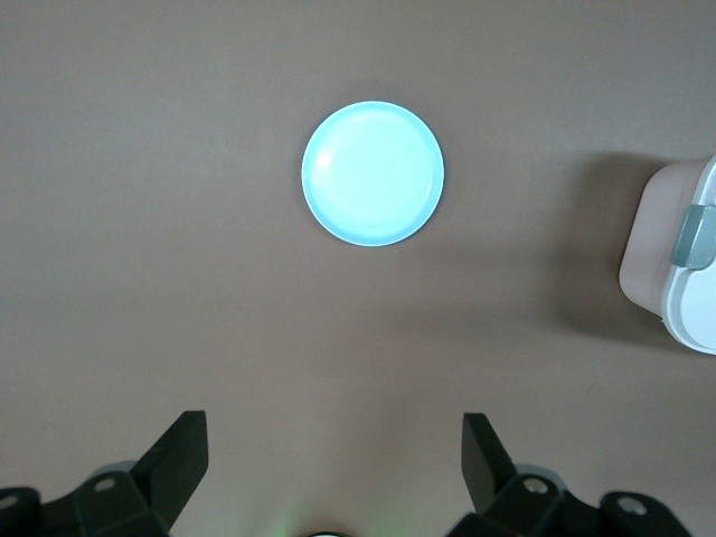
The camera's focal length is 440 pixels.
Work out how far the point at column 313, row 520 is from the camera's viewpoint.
Roughly 0.684 metres.

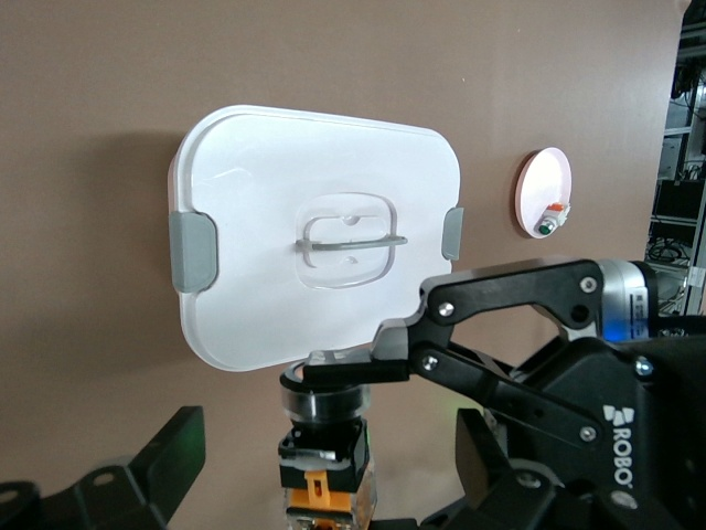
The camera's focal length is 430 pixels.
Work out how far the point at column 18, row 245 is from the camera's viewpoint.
Roughly 0.400 metres.

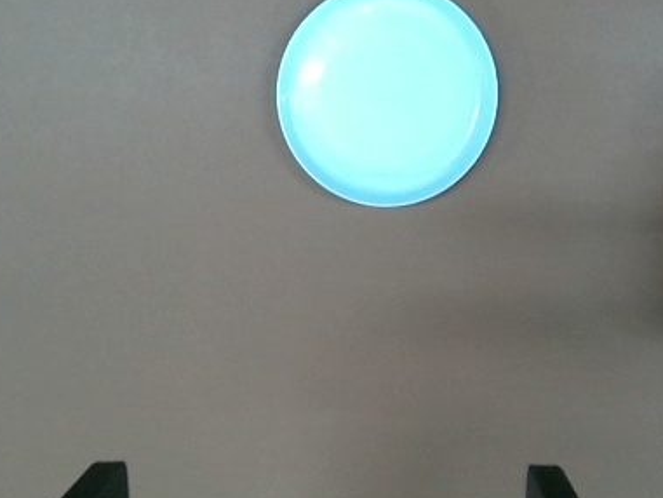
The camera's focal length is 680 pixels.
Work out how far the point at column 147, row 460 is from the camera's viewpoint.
Roughly 0.661 metres.

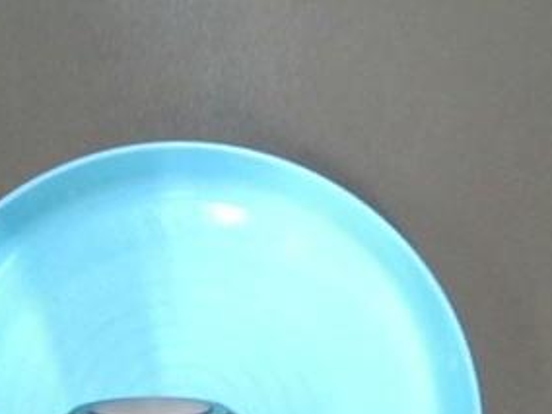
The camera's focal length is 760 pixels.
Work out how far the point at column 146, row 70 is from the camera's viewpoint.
Roughly 0.247 metres.

